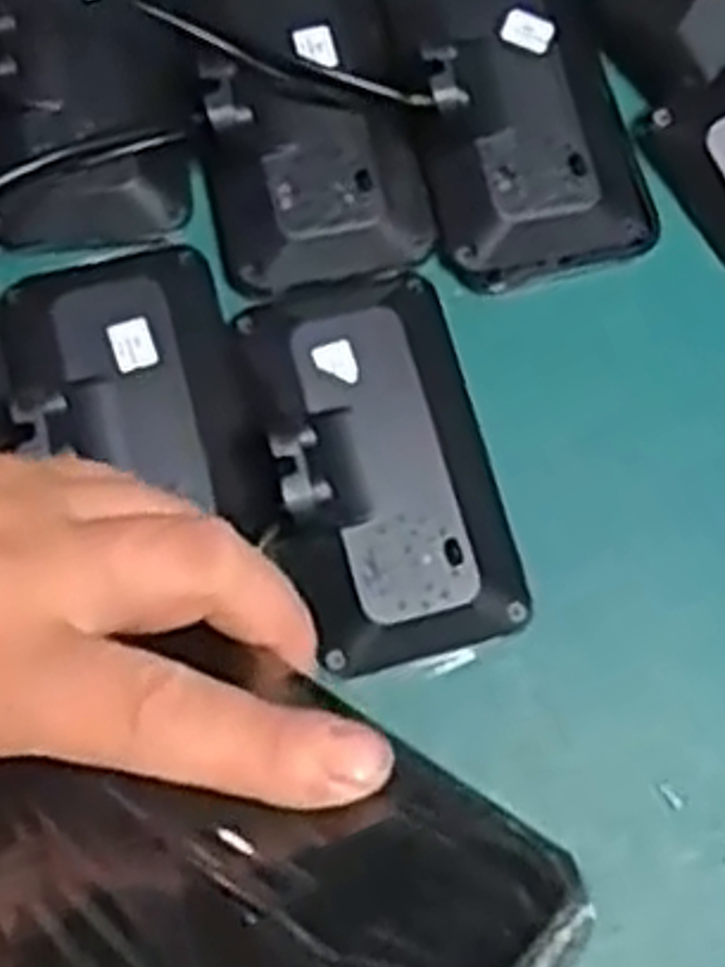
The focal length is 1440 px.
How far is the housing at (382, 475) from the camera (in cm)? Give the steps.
Edge pixels: (318, 290), (431, 659)
Real span ≈ 15.7 cm
Span in the image = √((431 − 318)² + (659 − 290)²) = 386 px
Distance from the camera = focal length × real span / span in the image = 1440 × 15.7 / 386 = 58.6 cm
